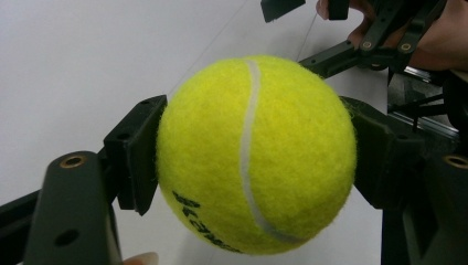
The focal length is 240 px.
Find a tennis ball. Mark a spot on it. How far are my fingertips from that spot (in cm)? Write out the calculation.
Where the fingertips would meet: pixel (244, 122), depth ≈ 10.8 cm
Tennis ball: pixel (255, 152), depth ≈ 6.4 cm
Ahead = object depth - fingertip depth = 6.4 - 10.8 = -4.4 cm
Right of the fingertips ≈ 0.1 cm
Down from the fingertips ≈ 1.0 cm
Straight-line distance = √(ahead² + right² + down²) = √((-4.4)² + 0.1² + 1.0²) = 4.5 cm
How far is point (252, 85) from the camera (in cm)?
6.9
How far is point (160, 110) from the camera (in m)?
0.095
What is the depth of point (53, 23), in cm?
23.4
